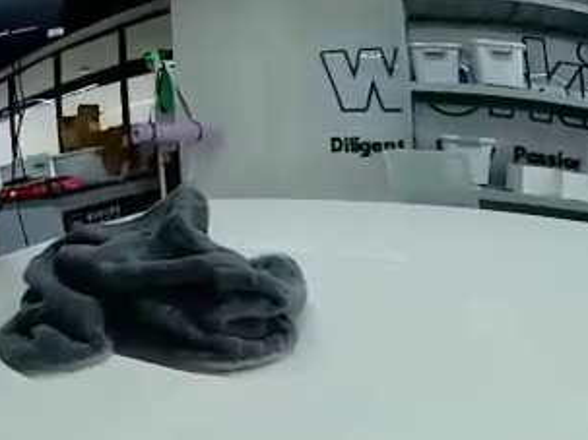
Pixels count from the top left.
Prompt: Is the surface at x=365, y=163 located more distant from the camera compared to the surface at x=361, y=283?
Response: Yes.

Prompt: Camera-wise, the surface at x=367, y=20 or the surface at x=88, y=43, which is closer?
Response: surface at x=367, y=20

Prompt: Is the surface at x=175, y=154 or is the surface at x=86, y=208 the farther one from the camera?
Response: surface at x=175, y=154

Prompt: How far is the surface at x=365, y=163 from the surface at x=453, y=254 (feet)? A rough figure will do. Number only.
Response: 7

Prompt: So how far is the surface at x=361, y=283 from the surface at x=86, y=208 (feet)? A rough figure will do. Number only.
Response: 7

Prompt: Based on this photo, what's the distance between the surface at x=175, y=154 and the surface at x=88, y=43 (feet)? A rough figure will do. Number only.
Response: 7

